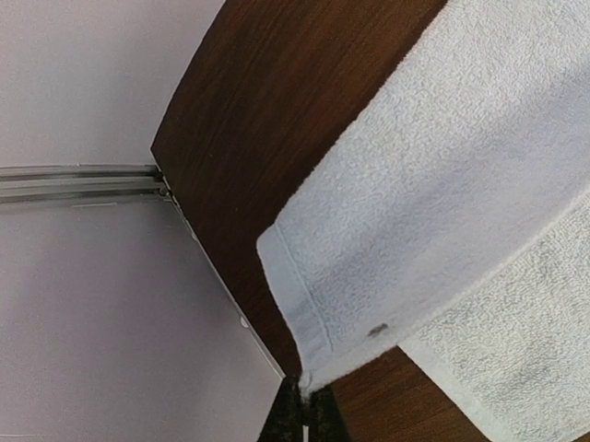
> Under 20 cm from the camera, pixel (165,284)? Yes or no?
No.
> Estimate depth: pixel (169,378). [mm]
The camera is 217 mm from pixel (169,378).
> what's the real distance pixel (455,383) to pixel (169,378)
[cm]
Around 21.0 cm.
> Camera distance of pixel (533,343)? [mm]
116 mm or so.
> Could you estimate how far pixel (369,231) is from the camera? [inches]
Its depth is about 6.4 in.
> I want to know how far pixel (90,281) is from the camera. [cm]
It's about 22.6 cm away.
